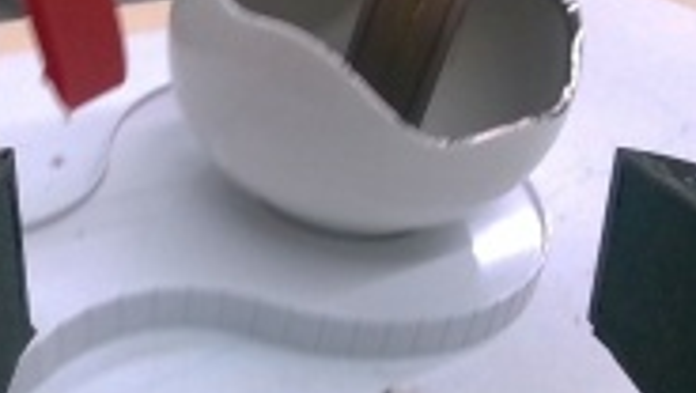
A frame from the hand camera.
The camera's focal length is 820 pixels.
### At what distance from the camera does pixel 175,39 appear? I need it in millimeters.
255 millimeters

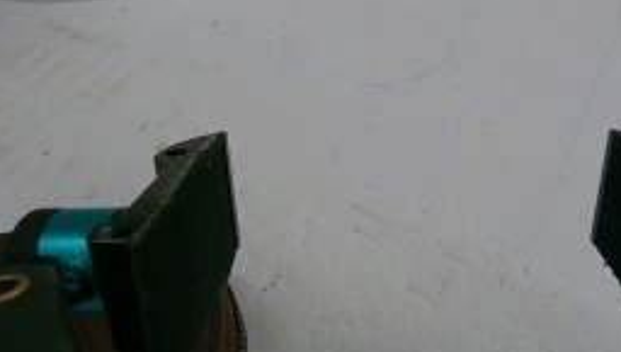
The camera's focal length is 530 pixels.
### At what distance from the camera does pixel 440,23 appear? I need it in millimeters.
275 millimeters

